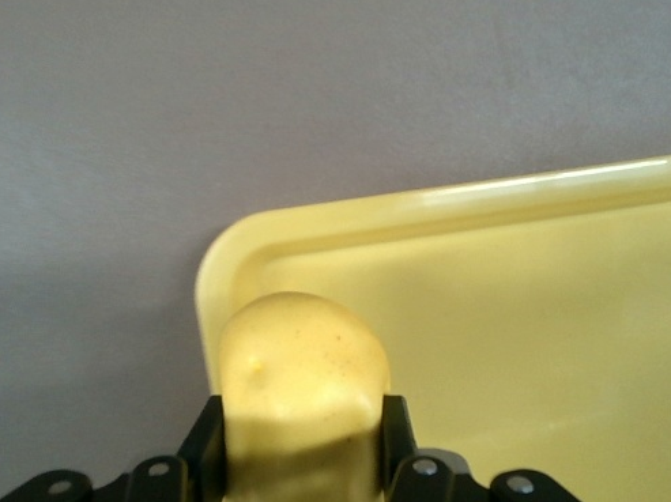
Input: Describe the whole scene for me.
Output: A black two-fingered gripper has its fingers on either side of a smooth, rounded yellow object that looks like a potato. Behind it is a yellow tray with a raised rim and a rounded corner. The tray rests on a plain grey surface, and a shadow falls across the lower part of the object.
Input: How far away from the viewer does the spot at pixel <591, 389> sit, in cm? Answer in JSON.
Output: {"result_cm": 27.0}
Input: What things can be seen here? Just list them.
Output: Rounded yellow object, yellow tray, black gripper fingers, grey surface
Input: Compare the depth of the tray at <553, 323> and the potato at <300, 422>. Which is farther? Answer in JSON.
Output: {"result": "tray"}
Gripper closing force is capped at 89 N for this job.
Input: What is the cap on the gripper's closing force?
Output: The closing force is capped at 89 N.
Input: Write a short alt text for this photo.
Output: A black gripper holds a potato-like yellow object at the corner of a yellow tray.
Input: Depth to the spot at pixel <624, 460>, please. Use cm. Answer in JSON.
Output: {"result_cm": 27.3}
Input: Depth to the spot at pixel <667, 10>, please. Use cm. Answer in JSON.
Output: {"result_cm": 25.7}
